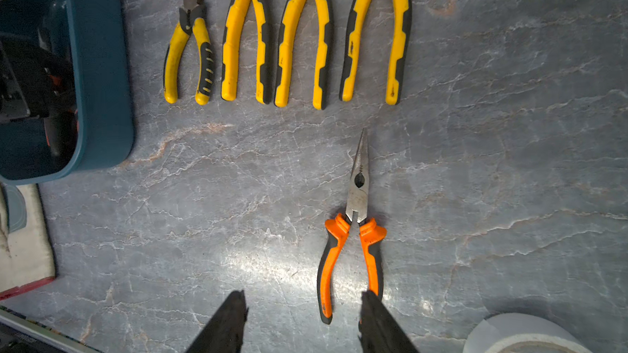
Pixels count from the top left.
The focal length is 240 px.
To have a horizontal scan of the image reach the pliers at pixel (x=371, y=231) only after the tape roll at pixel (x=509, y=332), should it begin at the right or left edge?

Right.

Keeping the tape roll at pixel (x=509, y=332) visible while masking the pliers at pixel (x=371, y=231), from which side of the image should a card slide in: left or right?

Left.

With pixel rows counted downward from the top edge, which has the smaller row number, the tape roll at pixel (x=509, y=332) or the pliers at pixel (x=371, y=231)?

The pliers.

